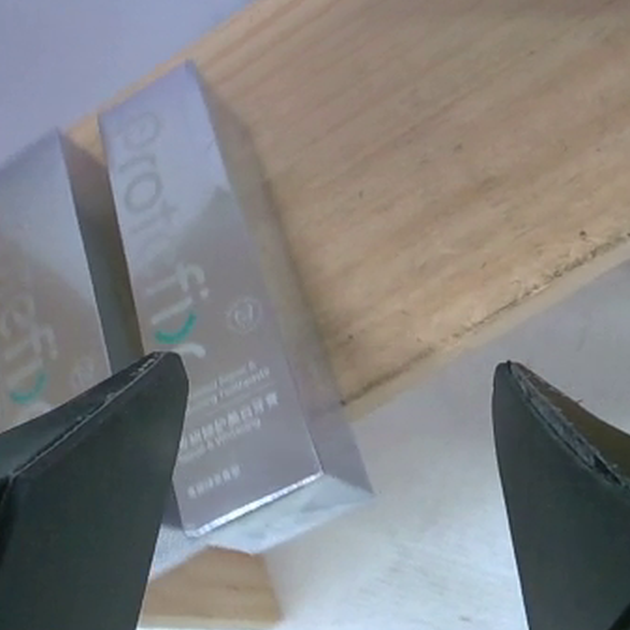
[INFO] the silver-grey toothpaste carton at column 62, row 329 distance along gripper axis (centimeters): 6.1
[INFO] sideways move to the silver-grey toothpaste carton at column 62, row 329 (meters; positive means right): -0.095
